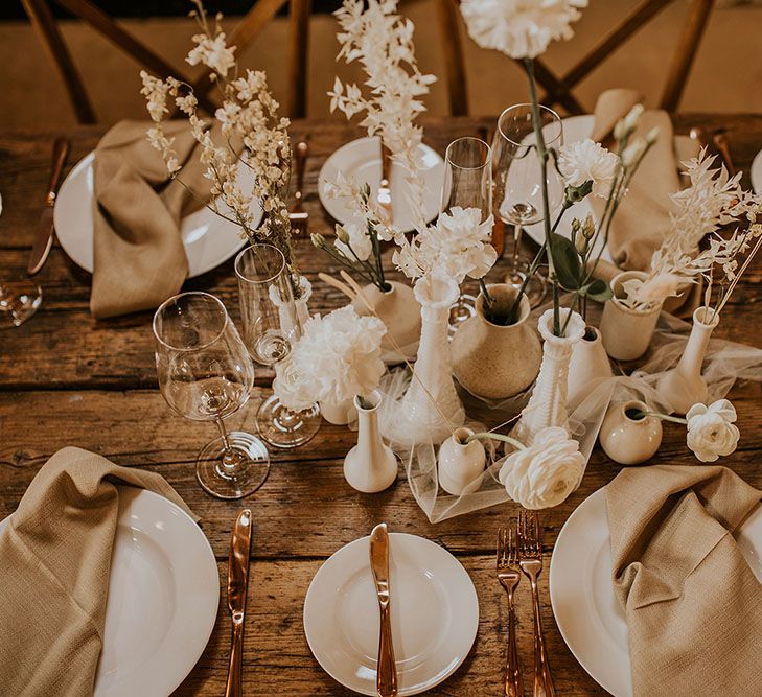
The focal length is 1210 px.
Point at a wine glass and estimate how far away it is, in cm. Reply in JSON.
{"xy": [210, 389], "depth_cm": 124.4}
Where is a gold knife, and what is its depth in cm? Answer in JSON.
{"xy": [48, 210], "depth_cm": 156.5}
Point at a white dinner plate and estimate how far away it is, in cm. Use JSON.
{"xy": [193, 226], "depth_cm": 154.2}
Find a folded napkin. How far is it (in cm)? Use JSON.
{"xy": [643, 193], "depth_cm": 151.2}
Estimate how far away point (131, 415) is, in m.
1.377
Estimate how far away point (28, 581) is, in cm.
120.1
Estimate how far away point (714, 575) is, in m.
1.178
